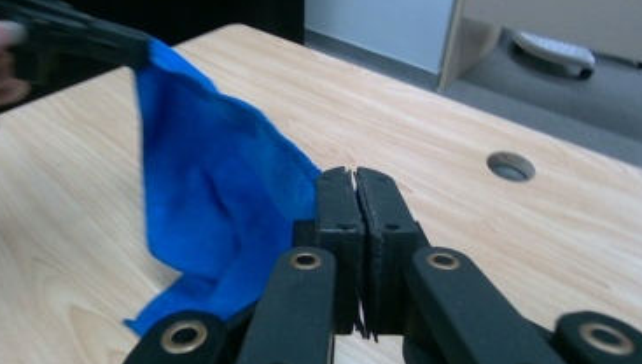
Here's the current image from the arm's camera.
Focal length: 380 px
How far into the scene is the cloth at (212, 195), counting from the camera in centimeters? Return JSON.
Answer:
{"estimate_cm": 30.9}
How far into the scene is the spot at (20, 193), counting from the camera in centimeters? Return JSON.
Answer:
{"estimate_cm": 38.7}
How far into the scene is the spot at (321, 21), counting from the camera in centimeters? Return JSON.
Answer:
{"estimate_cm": 189.1}
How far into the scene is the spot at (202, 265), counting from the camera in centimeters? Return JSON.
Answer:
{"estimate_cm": 30.1}
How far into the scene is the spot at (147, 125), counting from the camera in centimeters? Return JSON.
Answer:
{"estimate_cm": 29.5}
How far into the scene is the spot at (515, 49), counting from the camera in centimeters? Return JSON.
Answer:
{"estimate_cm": 192.1}
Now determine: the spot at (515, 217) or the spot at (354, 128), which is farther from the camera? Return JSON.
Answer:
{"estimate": "spot at (354, 128)"}
